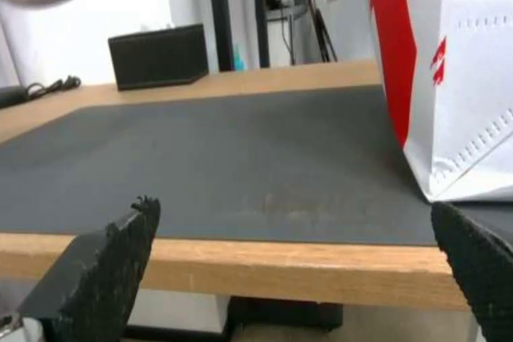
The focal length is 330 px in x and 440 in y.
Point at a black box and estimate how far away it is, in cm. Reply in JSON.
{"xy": [162, 57], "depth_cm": 77.3}
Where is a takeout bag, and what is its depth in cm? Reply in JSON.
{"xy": [483, 47], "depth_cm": 22.0}
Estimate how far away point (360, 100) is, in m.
0.50
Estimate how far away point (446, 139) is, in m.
0.24
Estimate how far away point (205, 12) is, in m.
1.08
